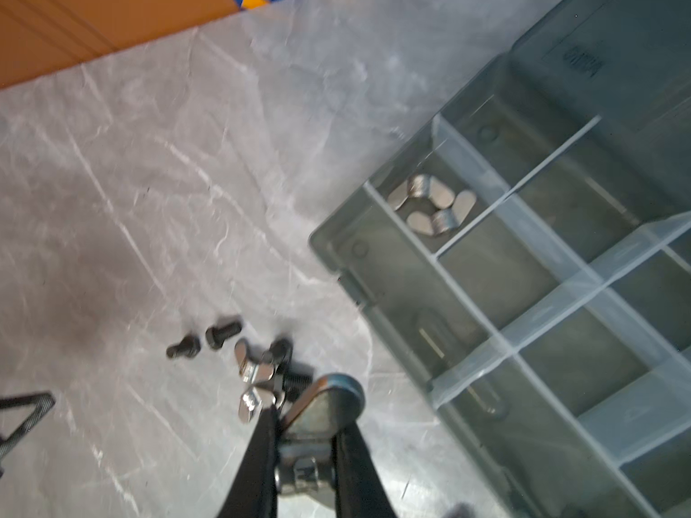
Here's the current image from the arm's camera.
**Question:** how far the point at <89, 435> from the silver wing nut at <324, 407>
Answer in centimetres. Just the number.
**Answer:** 46.0

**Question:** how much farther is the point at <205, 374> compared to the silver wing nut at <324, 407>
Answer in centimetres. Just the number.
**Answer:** 24.5

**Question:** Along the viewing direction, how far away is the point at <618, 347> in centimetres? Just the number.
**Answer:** 24.5

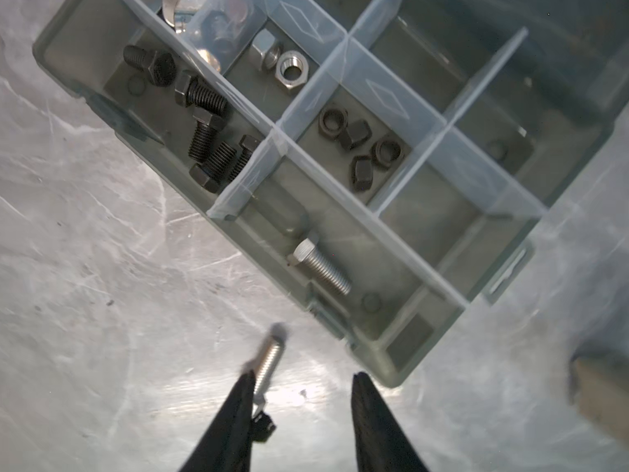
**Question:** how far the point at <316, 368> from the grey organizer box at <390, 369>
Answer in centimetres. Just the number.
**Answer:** 6.2

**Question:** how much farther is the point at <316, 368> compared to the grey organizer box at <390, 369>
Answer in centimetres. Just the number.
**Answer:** 3.6

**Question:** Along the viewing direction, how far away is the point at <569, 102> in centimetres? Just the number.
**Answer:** 17.3

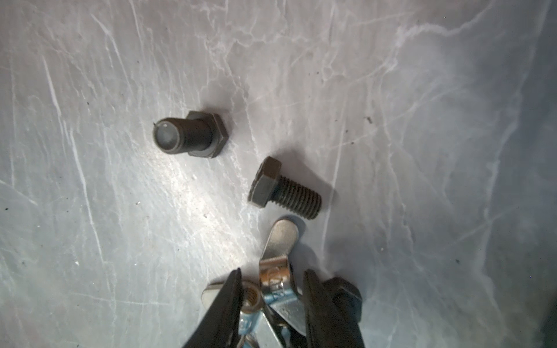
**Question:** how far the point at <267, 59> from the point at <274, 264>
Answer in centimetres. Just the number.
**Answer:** 9.7

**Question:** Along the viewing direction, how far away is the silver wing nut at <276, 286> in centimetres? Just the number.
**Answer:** 9.8

